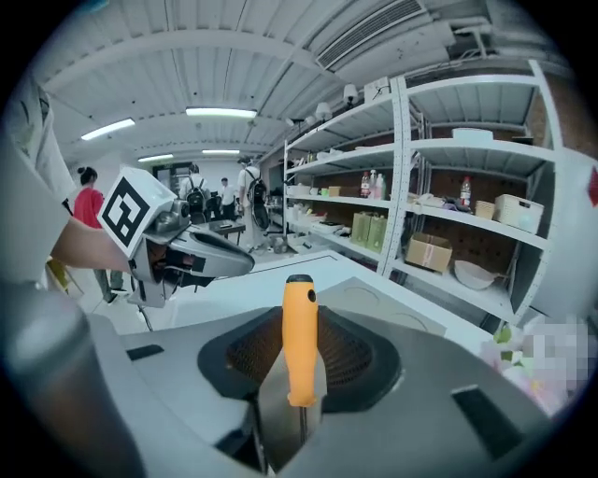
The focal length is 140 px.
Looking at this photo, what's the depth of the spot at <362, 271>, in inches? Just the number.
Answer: 18.6
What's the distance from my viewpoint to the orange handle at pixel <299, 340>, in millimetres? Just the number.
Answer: 91
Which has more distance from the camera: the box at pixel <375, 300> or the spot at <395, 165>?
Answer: spot at <395, 165>
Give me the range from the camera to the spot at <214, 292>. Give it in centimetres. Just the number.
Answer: 33.9
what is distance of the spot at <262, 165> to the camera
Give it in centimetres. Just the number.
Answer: 553.5
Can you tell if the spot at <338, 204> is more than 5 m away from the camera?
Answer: no
